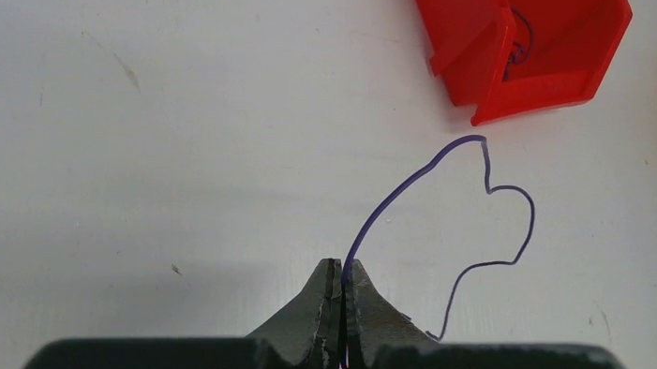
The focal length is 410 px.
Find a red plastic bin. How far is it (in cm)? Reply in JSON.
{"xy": [487, 24], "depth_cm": 24.5}
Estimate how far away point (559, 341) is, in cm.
29.9
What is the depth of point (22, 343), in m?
0.194
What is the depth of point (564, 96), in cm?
30.6
